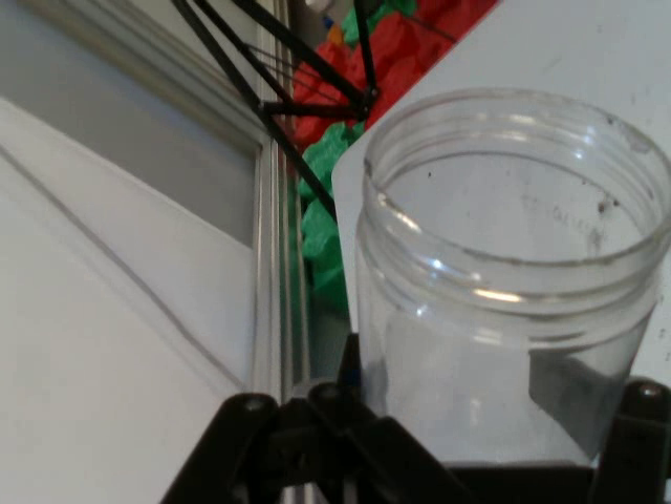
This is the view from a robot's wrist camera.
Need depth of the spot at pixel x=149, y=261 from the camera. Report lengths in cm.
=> About 77.1 centimetres from the camera.
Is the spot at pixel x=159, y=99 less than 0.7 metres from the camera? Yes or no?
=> no
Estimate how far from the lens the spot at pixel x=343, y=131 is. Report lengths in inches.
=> Somewhere near 39.8 inches.
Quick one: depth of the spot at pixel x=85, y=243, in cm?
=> Around 71.1 centimetres.
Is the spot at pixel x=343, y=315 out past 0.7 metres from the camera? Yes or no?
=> yes
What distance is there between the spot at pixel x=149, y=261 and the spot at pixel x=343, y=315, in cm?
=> Around 34.2 centimetres.
